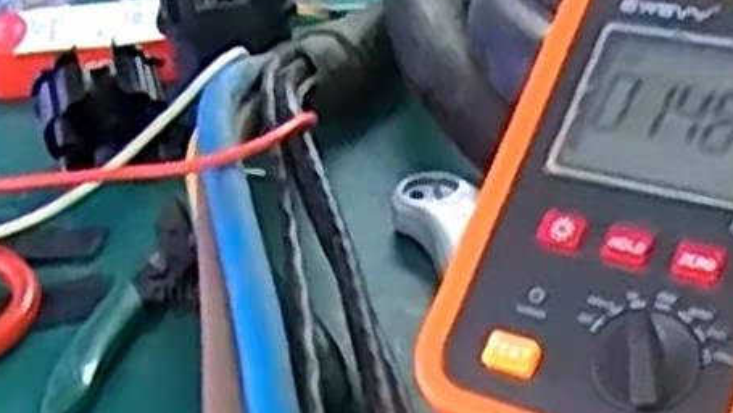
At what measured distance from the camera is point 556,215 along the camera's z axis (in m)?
0.378

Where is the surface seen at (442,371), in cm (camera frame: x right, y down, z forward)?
(2.2, 4.8, 37.1)

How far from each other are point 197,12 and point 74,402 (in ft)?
0.911

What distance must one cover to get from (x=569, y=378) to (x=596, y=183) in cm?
6.1

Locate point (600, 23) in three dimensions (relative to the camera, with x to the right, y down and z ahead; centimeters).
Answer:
(7.3, -5.7, 40.9)

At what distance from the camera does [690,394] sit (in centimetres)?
34.1

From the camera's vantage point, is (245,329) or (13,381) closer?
(245,329)

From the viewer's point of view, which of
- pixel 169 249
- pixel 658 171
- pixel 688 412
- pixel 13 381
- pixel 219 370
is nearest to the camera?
pixel 688 412

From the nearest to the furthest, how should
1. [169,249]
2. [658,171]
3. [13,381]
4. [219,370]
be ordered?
[658,171], [219,370], [13,381], [169,249]

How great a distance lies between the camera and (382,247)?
55.2 cm

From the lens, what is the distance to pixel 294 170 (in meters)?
0.513

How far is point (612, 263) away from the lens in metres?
0.365

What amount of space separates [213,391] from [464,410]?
0.090m

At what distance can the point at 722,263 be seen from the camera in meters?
0.354

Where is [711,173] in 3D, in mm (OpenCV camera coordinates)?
(98, -9, 372)

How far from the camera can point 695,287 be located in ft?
1.160

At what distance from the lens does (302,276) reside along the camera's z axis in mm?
465

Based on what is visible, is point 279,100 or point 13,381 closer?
point 13,381

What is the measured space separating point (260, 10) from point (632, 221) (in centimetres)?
33.5

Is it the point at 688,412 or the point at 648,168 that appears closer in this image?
the point at 688,412

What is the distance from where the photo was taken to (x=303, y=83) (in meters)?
0.602

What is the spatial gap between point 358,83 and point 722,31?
284mm

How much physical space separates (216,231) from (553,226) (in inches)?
5.25
